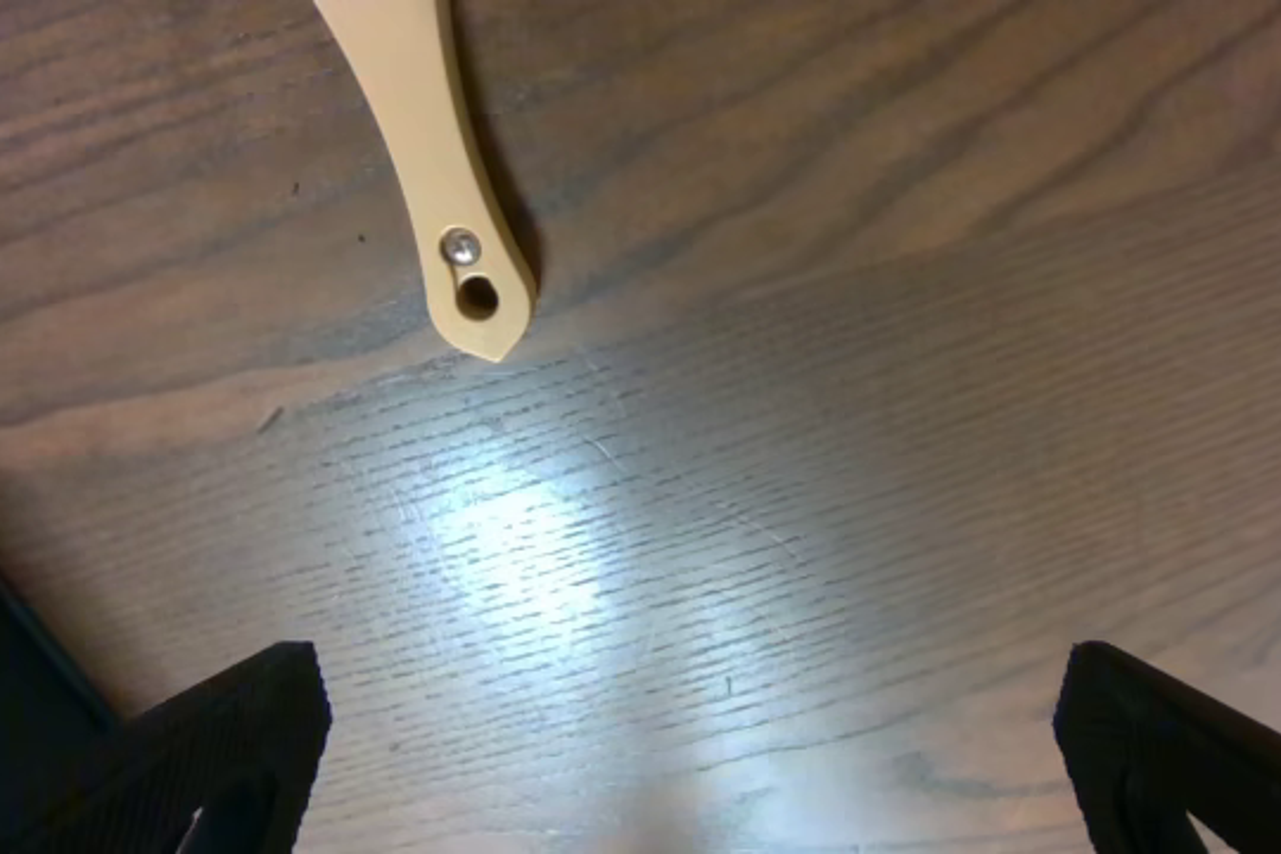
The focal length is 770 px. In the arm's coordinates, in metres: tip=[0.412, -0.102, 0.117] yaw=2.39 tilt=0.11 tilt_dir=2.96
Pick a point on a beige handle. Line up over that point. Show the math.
Beige handle: pixel (394, 34)
Where the gripper would land: (646, 383)
Error right in the image ~ -0.052 m
Error up in the image ~ 0.085 m
Image right, in the arm's axes = (cos(yaw), sin(yaw)) = (cos(2.39), sin(2.39)) = (-0.731, 0.683)
Image up, in the arm's axes = (-sin(yaw), cos(yaw)) = (-0.683, -0.731)
Move = error right * image right + error up * image up = -0.052 * (-0.731, 0.683) + 0.085 * (-0.683, -0.731) = (-0.020, -0.098) m
Target = tip + move = (0.412, -0.102) + (-0.020, -0.098) = (0.392, -0.200) m
Distance to move = sqrt((-0.020)**2 + (-0.098)**2) = 0.100 m
Already lined up (within 0.02 m)? 0.100 >= 0.02, so no
